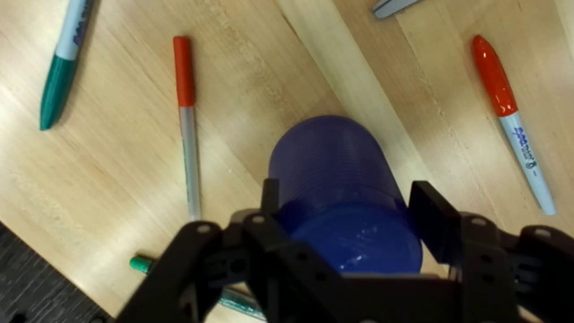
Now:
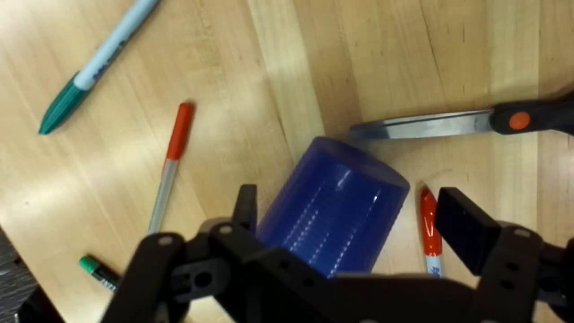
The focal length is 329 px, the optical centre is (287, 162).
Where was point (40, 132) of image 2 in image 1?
[41, 128]
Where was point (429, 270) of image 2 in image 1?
[510, 134]
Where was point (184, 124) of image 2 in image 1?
[185, 59]
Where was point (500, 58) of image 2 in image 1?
out of view
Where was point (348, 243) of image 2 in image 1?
moved
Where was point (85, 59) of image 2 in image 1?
[59, 27]
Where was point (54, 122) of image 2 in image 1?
[51, 113]
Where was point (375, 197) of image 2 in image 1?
moved
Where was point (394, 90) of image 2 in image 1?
out of view
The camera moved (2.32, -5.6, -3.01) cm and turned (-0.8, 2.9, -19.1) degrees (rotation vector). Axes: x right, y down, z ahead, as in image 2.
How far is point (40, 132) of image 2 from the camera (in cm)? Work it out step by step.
Same point in image 1: (41, 128)
Lens distortion: small
Without the rotation = (41, 128) rotated by (0.8, -2.9, 19.1) degrees = (40, 37)
Disparity in y = 37 - 132 = -95 px
Pixels from centre = 37 - 162 = -125 px
Depth = (focal length * move down - pixels from centre * move ahead) / disparity = (329 * (-5.6) - (-125) * (-3.01)) / (-95) = (-1842.4 - 376.25) / (-95) = -2218.65 / (-95) = 23.4 cm
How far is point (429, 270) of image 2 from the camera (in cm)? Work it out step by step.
Same point in image 1: (510, 134)
Lens distortion: small
Without the rotation = (510, 134) rotated by (0.8, -2.9, 19.1) degrees = (484, 200)
Disparity in y = 200 - 270 = -70 px
Pixels from centre = 200 - 162 = 38 px
Depth = (focal length * move down - pixels from centre * move ahead) / disparity = (329 * (-5.6) - 38 * (-3.01)) / (-70) = (-1842.4 - (-114.38)) / (-70) = -1728.02 / (-70) = 24.7 cm
